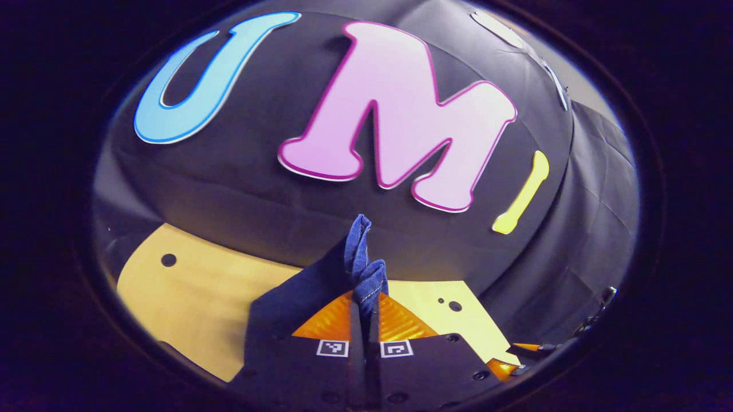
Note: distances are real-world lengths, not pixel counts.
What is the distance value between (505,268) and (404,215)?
65.8cm

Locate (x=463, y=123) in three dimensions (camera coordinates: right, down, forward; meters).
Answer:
(0.151, -0.151, 0.224)

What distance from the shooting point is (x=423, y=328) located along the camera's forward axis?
7.4 cm

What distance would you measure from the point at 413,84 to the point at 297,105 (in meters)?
0.15

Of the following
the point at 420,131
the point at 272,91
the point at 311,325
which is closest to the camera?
the point at 311,325

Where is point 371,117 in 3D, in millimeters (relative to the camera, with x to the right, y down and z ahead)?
(7, -133, 205)

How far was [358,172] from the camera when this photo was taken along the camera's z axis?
0.25 meters

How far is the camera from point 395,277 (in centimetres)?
46.6

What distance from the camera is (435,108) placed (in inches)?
8.13

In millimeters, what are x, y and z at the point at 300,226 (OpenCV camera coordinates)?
(-110, 33, 297)

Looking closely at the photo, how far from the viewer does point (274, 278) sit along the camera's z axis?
365 millimetres

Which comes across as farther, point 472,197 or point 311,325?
point 472,197

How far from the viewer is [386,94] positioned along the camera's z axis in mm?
188

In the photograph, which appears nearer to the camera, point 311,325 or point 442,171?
point 311,325

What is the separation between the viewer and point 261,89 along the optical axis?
0.16 meters

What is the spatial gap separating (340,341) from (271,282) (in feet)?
1.24

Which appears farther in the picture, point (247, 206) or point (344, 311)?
point (247, 206)

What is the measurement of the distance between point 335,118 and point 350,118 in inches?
0.73

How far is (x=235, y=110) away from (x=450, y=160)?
0.33 meters

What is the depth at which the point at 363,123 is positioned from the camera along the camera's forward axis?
0.21 m

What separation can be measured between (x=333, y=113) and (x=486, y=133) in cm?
25.1

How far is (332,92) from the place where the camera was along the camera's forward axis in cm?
17.7

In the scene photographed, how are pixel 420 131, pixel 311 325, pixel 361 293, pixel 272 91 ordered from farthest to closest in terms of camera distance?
pixel 420 131 > pixel 272 91 > pixel 361 293 > pixel 311 325
